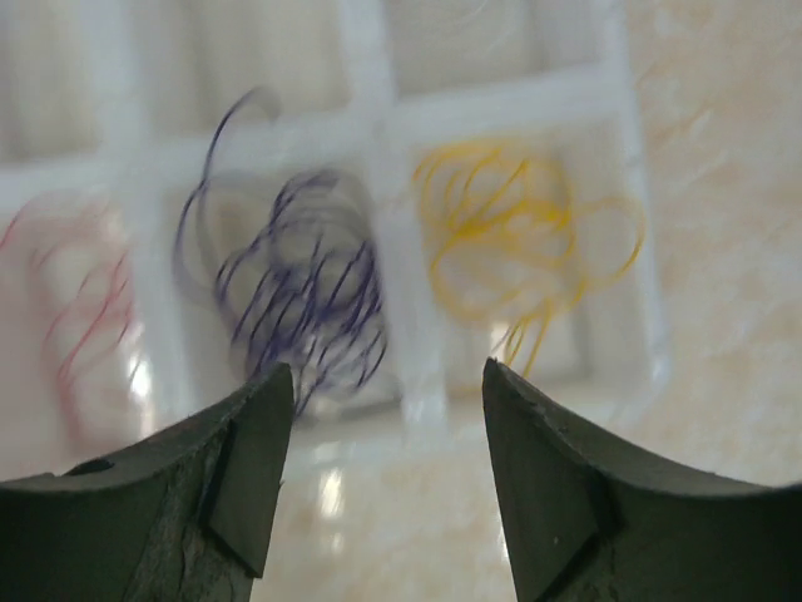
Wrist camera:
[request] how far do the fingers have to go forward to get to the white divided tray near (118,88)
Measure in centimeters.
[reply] ~15.0 centimeters
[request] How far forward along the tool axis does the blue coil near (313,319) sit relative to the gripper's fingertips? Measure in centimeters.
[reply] ~10.7 centimeters
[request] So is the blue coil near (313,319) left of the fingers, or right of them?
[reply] left
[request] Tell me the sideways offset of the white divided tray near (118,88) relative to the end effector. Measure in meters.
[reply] left 0.132 meters
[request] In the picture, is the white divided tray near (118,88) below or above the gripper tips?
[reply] above
